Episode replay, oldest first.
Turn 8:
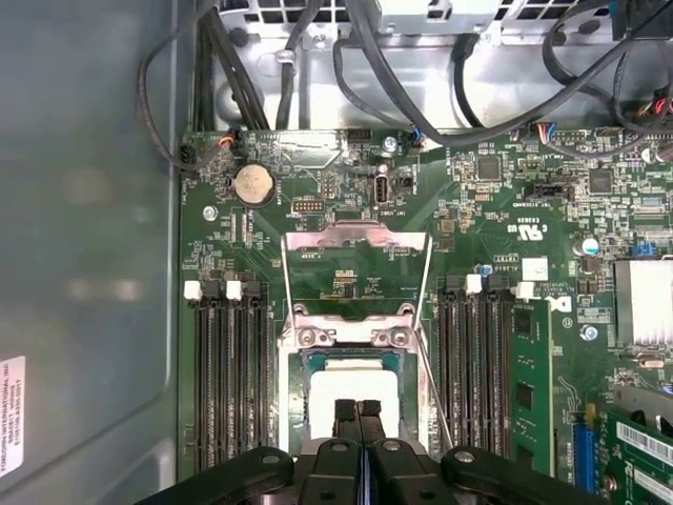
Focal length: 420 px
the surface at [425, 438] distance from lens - 209 mm
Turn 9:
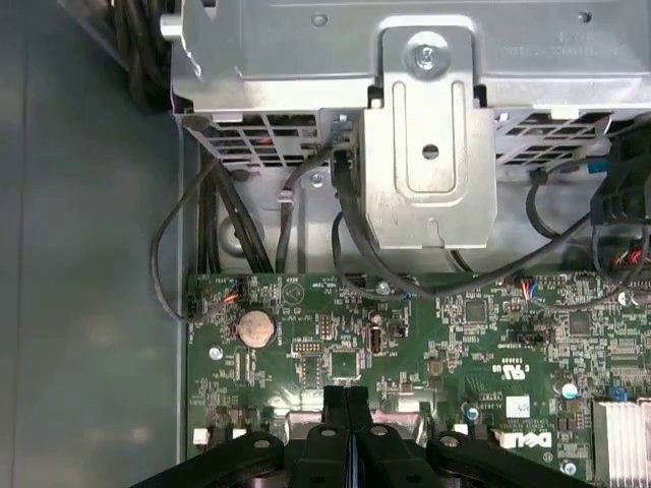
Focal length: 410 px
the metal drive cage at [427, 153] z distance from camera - 150 mm
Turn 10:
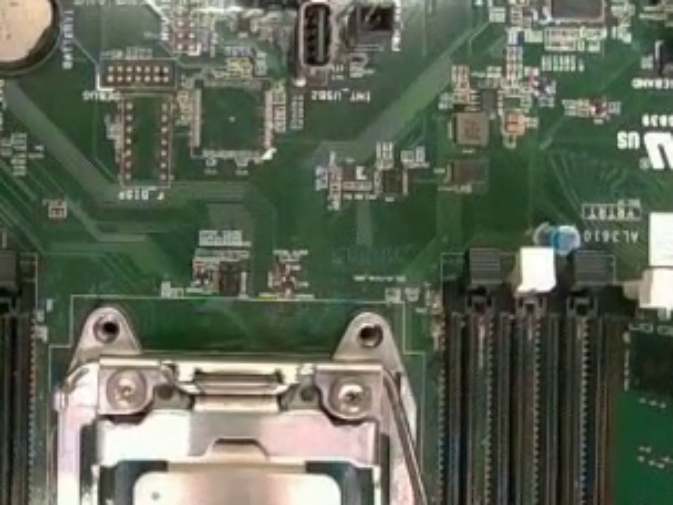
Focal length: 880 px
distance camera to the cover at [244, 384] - 182 mm
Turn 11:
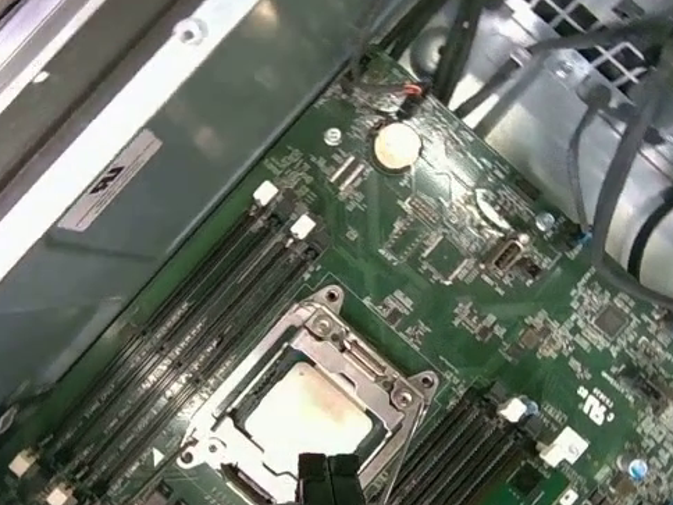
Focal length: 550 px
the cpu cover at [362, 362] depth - 235 mm
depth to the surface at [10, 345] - 156 mm
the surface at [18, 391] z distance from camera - 202 mm
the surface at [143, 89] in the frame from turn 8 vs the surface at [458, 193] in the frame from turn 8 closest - the surface at [143, 89] in the frame from turn 8
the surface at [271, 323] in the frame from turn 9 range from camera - 221 mm
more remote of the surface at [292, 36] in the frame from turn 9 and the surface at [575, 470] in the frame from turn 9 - the surface at [575, 470] in the frame from turn 9
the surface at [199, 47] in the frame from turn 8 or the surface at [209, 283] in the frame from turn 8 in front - the surface at [209, 283] in the frame from turn 8
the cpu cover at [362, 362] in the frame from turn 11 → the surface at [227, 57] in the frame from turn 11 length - 145 mm
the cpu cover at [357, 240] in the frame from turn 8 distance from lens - 216 mm
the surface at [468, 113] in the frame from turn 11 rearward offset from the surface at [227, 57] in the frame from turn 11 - 137 mm
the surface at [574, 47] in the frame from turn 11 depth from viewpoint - 253 mm
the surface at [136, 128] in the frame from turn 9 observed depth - 175 mm
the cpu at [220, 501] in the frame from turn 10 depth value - 178 mm
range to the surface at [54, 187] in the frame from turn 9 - 117 mm
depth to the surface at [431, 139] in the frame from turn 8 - 200 mm
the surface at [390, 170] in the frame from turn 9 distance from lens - 148 mm
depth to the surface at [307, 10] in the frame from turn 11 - 154 mm
